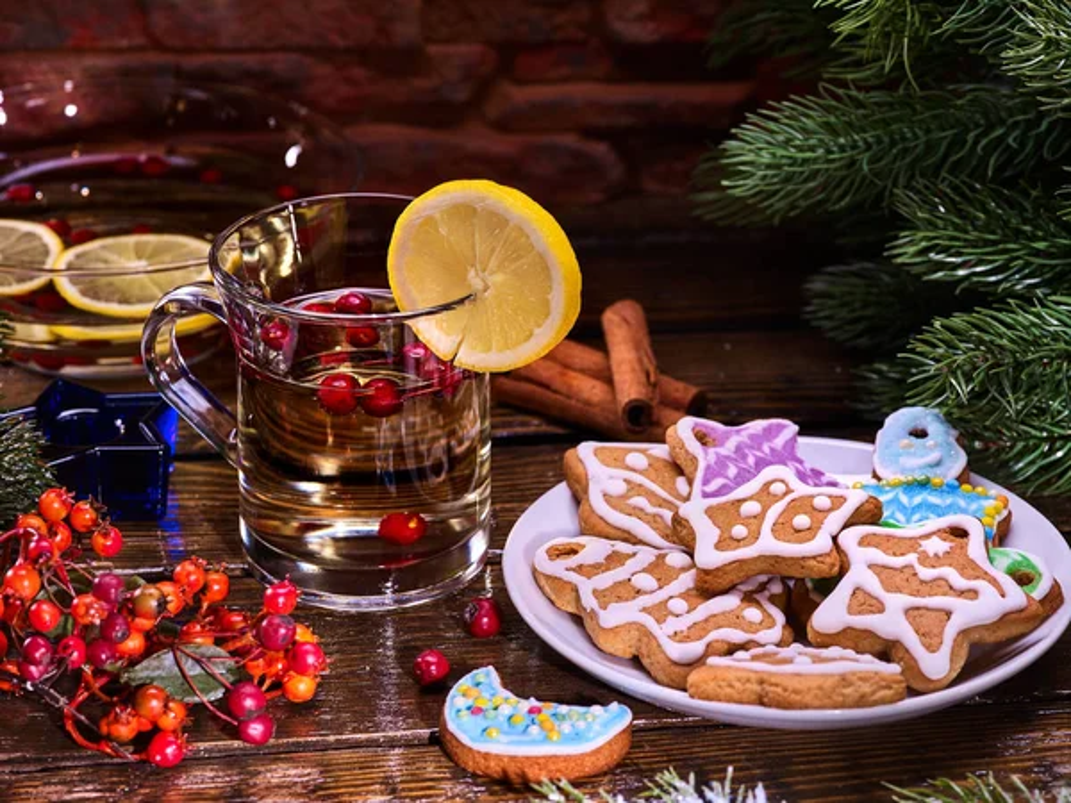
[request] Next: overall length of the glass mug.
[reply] 117 mm
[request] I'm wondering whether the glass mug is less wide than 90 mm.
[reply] yes
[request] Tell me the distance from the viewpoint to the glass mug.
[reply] 632 mm
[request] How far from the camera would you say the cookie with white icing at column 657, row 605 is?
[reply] 619 mm
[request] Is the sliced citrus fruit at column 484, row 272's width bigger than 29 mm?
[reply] yes
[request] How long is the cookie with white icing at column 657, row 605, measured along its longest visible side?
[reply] 71 mm
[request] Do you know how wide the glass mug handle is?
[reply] 27 mm
